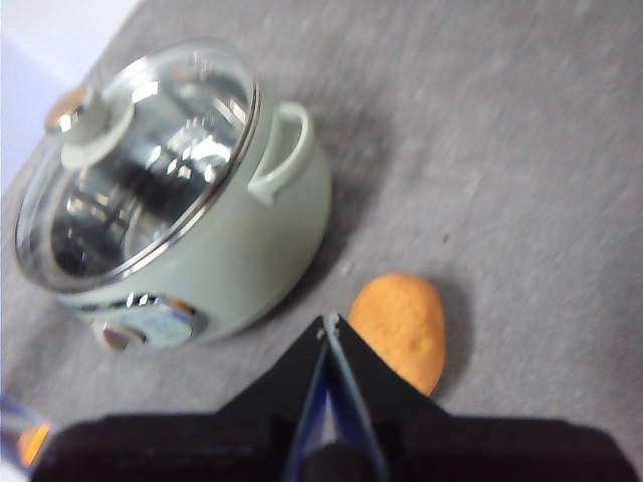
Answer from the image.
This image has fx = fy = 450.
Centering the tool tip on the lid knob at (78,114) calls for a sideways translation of 6.5 in to the left.
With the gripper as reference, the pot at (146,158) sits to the left.
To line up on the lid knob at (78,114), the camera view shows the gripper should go up.
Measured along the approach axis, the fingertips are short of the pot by 12.2 in.
